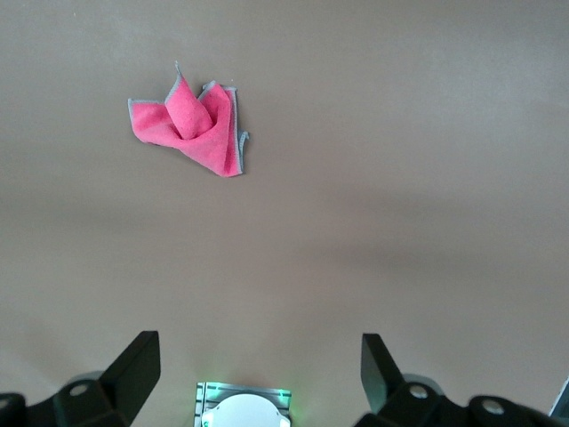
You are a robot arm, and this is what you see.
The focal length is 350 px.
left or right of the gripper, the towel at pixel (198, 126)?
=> left
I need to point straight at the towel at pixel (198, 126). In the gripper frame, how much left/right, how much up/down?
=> Left 11.2 centimeters, up 14.7 centimeters.
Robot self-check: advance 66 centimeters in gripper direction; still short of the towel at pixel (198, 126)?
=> No.
